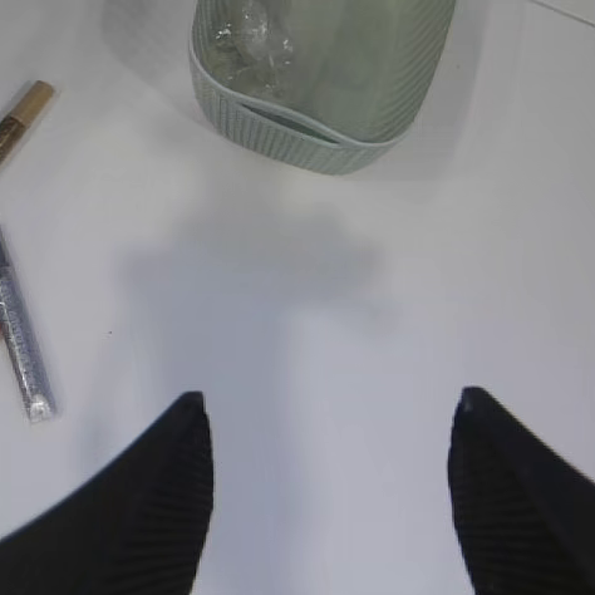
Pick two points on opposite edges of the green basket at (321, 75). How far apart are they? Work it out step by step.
True span ≈ 15.2 cm
Edges: (193, 87), (429, 87)
Span in the image = 429 − 193 = 236 px
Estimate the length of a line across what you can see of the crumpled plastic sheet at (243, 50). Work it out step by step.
True span ≈ 5.5 cm
Edges: (214, 50), (293, 50)
Span in the image = 293 − 214 = 79 px
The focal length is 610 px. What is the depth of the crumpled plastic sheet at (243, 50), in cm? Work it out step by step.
Distance from the camera = focal length × true span ÷ span in the image = 610 × 5.5 ÷ 79 = 42.5 cm
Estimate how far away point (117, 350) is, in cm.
40.0
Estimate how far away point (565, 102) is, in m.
0.533
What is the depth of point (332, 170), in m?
0.438
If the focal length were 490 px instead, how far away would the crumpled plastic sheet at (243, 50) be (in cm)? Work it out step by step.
Distance from the camera = focal length × true span ÷ span in the image = 490 × 5.5 ÷ 79 = 34.1 cm
